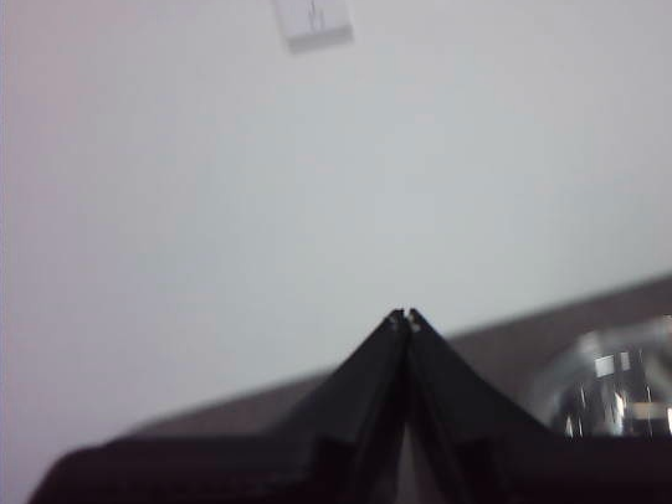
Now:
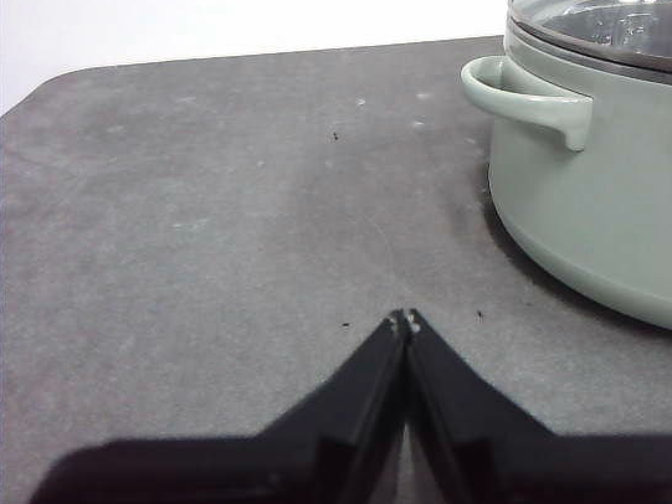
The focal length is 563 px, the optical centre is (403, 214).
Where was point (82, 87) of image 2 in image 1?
hidden
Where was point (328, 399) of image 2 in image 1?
on the gripper
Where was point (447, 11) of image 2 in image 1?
[460, 306]
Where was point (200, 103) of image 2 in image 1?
hidden
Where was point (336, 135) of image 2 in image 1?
hidden
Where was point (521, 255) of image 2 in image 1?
out of view
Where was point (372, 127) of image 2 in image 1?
hidden
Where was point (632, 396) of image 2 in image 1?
out of view
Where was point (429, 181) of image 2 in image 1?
out of view
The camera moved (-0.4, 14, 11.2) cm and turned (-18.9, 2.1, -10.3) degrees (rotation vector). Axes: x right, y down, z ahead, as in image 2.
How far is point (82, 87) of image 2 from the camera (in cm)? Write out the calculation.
In image 1: hidden, so can't triangulate
Depth ~ 67.5 cm
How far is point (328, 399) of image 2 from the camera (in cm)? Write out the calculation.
In image 1: it moves with the camera, so can't triangulate
Depth ~ 8.9 cm
